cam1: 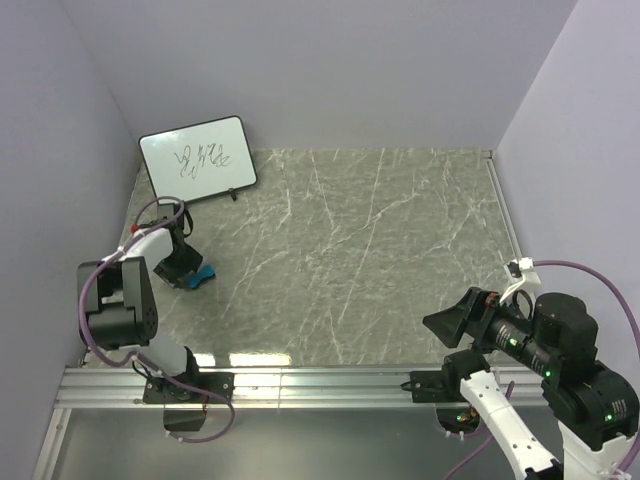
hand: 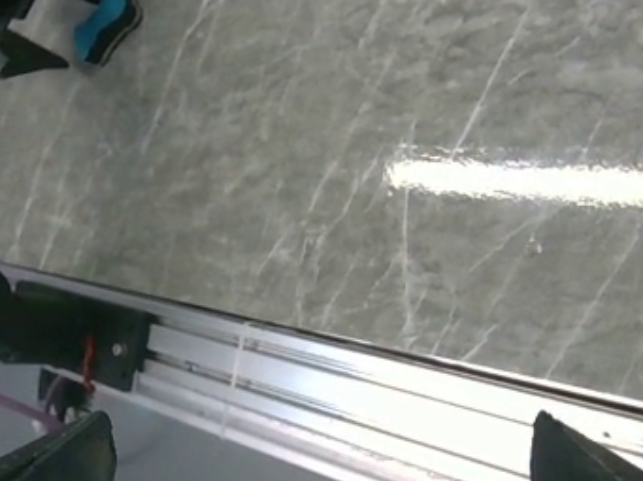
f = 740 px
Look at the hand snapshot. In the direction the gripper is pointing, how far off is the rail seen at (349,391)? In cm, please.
21.1 centimetres.
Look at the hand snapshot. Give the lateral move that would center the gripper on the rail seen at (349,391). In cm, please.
0.7 centimetres right.
